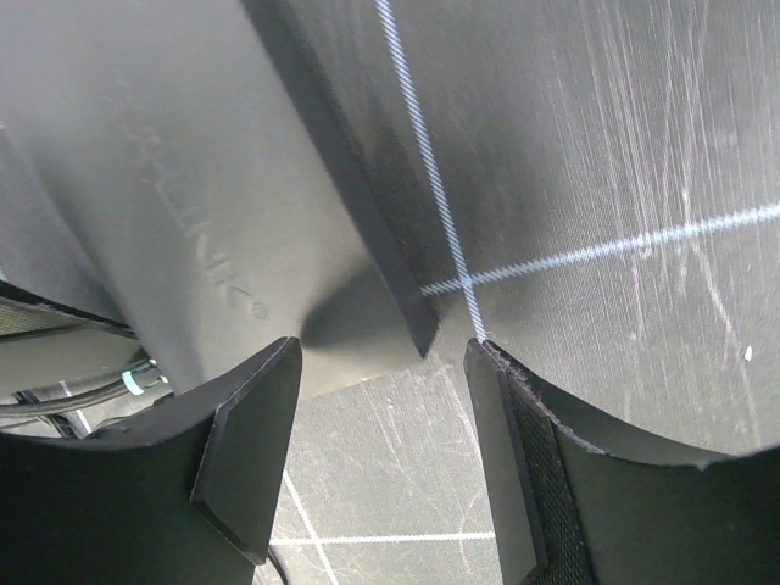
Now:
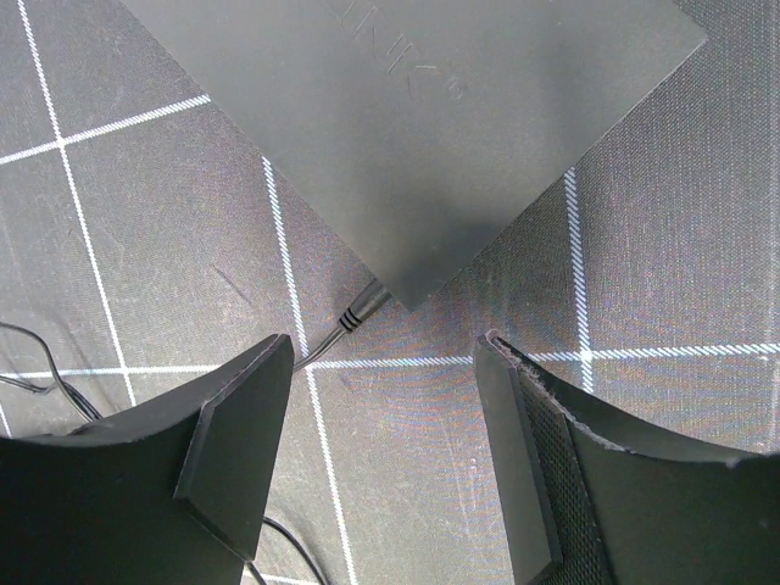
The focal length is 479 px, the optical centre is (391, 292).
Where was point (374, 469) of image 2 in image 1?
[305, 425]
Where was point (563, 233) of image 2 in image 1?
[420, 166]
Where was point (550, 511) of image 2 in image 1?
on the gripper
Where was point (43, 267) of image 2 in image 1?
out of view
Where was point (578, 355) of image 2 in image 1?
[459, 282]
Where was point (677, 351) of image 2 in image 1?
[545, 263]
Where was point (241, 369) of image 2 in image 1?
on the gripper
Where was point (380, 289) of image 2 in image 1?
hidden
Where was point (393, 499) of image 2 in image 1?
[327, 449]
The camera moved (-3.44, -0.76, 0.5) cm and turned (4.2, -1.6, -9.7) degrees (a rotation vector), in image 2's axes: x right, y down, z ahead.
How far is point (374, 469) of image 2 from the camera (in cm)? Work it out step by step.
Same point in image 1: (305, 425)
Lens distortion: small
With the camera's turn undone = (305, 425) rotated by (-4.2, 1.6, 9.7) degrees = (292, 447)
Disparity in x = 292 - 374 = -82 px
Pixels from centre = 292 - 391 = -99 px
Depth = (focal length * move right - pixels from centre * move ahead) / disparity = (479 * (-3.44) - (-99) * 0.5) / (-82) = (-1647.76 - (-49.5)) / (-82) = -1598.26 / (-82) = 19.5 cm
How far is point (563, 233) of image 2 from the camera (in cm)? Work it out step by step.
Same point in image 1: (420, 166)
Lens distortion: small
With the camera's turn undone = (420, 166) rotated by (-4.2, 1.6, 9.7) degrees = (450, 210)
Disparity in x = 450 - 563 = -113 px
Pixels from centre = 450 - 391 = 59 px
Depth = (focal length * move right - pixels from centre * move ahead) / disparity = (479 * (-3.44) - 59 * 0.5) / (-113) = (-1647.76 - 29.5) / (-113) = -1677.26 / (-113) = 14.8 cm
